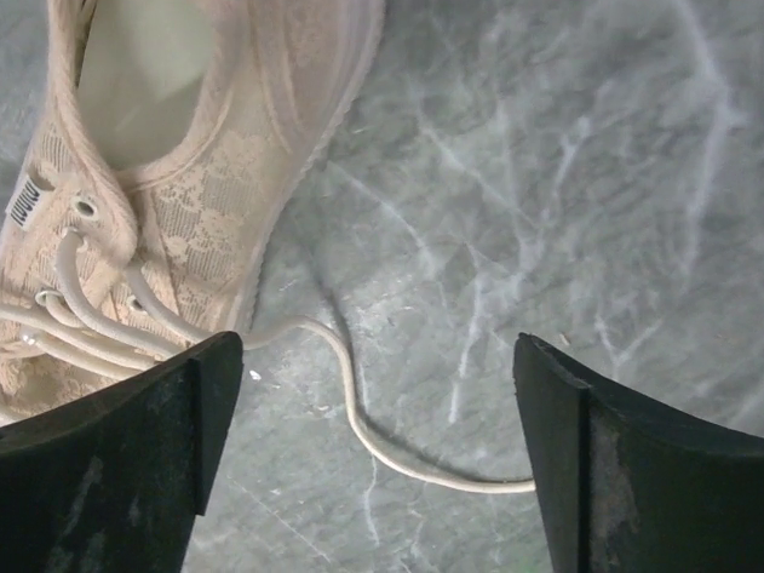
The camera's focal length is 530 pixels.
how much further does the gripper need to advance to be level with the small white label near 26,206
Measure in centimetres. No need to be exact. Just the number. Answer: 3
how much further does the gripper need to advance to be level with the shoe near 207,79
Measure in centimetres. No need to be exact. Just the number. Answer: 4
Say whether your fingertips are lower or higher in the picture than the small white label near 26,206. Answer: lower
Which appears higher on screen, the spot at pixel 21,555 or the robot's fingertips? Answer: the robot's fingertips
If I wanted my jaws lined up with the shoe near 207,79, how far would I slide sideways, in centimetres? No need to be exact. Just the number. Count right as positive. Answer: -4
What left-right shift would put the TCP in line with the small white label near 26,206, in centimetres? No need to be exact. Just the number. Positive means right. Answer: -10
